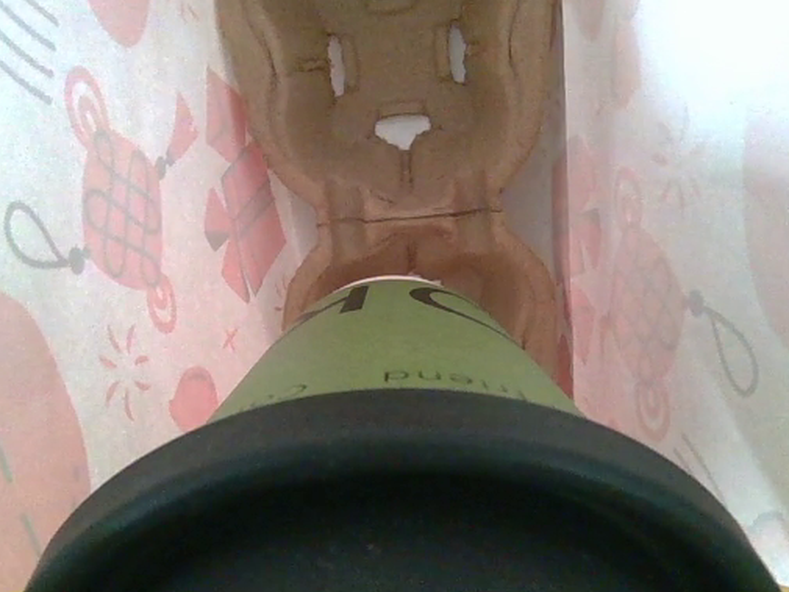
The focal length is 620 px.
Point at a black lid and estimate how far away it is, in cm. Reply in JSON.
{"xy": [428, 472], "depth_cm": 5.7}
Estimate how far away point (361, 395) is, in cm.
6.3
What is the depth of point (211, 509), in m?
0.059
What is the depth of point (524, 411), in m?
0.061
